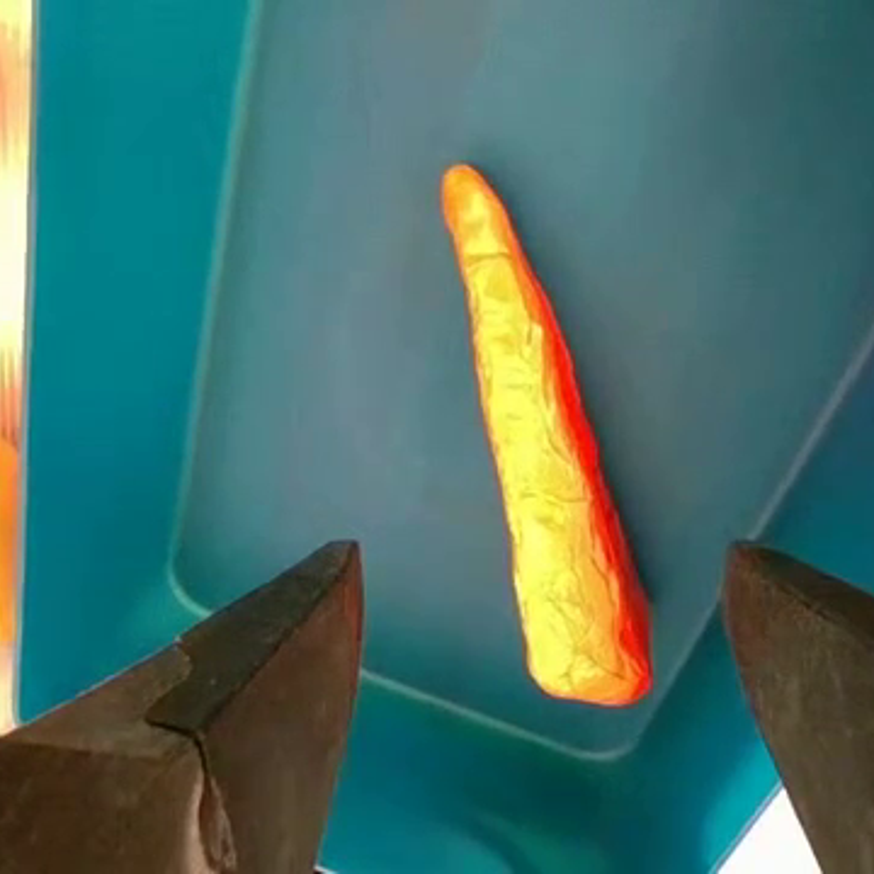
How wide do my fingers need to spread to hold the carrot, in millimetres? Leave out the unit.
26
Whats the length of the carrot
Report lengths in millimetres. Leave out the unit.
128
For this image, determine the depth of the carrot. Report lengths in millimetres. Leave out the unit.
203
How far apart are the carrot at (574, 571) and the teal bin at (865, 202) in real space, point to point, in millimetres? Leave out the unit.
113
